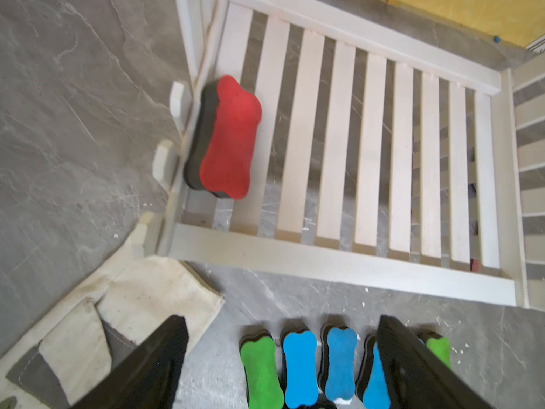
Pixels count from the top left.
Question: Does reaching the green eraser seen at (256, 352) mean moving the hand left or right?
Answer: The side of the gripper that the green eraser seen at (256, 352) is on is the left.

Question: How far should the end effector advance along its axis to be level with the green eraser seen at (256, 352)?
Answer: The axial distance from the jaws to the green eraser seen at (256, 352) is 92 mm.

